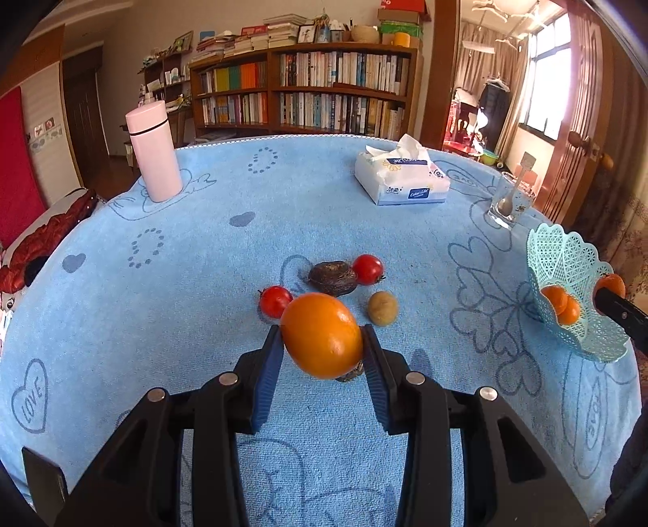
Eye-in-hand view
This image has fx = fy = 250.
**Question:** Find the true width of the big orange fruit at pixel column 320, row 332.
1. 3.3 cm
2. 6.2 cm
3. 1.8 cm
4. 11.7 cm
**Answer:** 1. 3.3 cm

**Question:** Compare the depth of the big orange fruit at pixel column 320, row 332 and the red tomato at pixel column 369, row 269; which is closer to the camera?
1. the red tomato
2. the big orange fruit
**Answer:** 2. the big orange fruit

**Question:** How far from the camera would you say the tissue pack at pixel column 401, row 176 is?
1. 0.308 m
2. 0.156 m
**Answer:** 1. 0.308 m

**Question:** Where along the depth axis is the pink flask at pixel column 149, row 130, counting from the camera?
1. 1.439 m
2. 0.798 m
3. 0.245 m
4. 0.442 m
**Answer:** 3. 0.245 m

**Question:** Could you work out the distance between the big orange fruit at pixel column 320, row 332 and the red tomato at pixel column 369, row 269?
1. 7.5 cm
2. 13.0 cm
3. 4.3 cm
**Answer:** 2. 13.0 cm

